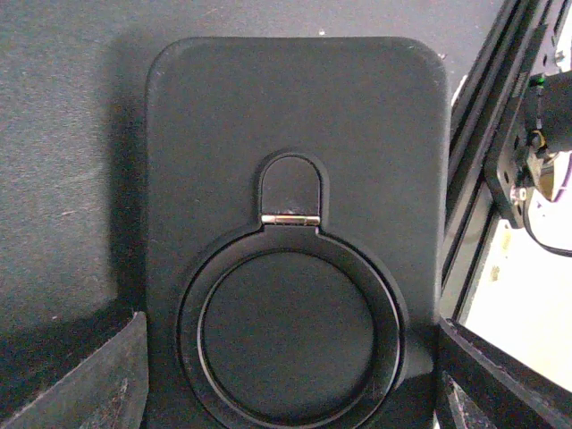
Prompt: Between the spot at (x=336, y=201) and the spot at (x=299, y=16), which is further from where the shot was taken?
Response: spot at (x=299, y=16)

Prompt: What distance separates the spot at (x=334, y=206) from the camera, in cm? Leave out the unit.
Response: 8.2

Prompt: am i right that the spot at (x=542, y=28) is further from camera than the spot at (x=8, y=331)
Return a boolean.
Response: true

